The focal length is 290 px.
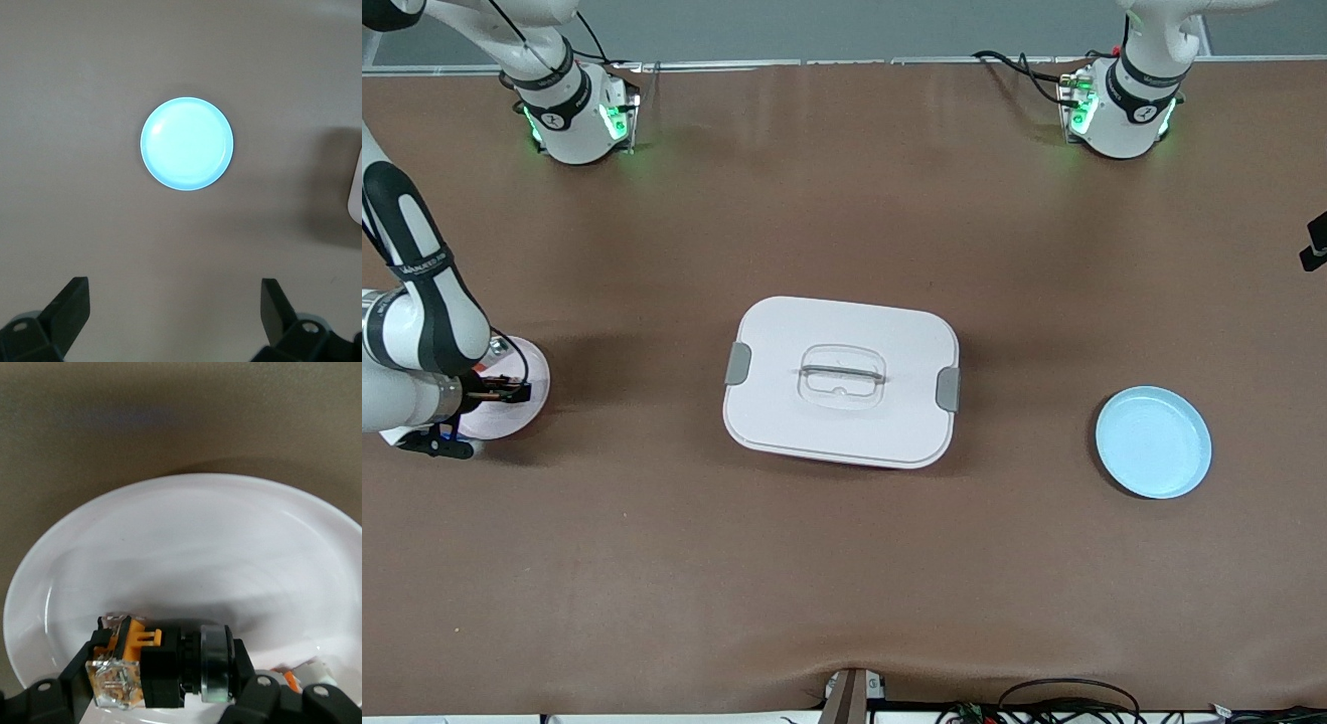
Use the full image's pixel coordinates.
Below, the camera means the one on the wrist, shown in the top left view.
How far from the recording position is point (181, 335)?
662mm

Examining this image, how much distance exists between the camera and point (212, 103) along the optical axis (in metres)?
0.59

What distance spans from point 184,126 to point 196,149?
0.175ft

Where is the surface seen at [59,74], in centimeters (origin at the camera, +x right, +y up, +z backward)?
(-24.1, 21.1, -59.0)

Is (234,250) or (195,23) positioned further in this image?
(234,250)

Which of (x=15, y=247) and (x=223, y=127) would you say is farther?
(x=15, y=247)

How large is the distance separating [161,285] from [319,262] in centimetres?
35.6

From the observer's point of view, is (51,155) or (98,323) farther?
(98,323)

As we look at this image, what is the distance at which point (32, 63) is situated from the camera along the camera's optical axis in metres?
0.59

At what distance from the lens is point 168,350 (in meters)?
0.67

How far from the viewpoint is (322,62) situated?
0.58m

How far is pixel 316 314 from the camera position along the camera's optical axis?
25.73 inches

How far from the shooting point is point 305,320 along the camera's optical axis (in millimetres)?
108

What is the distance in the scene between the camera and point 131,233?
24.85 inches

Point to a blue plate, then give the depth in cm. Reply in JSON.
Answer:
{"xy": [188, 143], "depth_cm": 60.0}

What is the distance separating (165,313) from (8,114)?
1.755 ft

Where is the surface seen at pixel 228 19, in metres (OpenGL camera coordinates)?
(0.095, 0.318, -0.574)

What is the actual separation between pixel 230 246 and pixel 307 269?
183 mm
